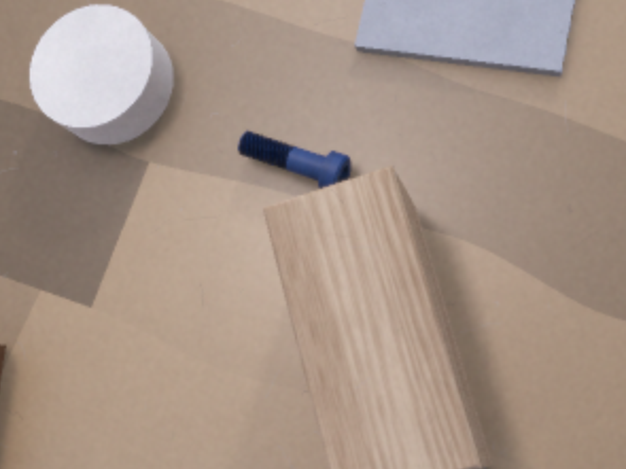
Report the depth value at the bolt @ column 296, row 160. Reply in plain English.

Looks like 271 millimetres.

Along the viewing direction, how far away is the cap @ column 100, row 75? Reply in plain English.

Around 287 millimetres.

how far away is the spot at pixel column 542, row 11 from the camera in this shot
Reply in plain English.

About 268 millimetres from the camera.

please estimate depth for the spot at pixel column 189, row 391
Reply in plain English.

274 millimetres from the camera.

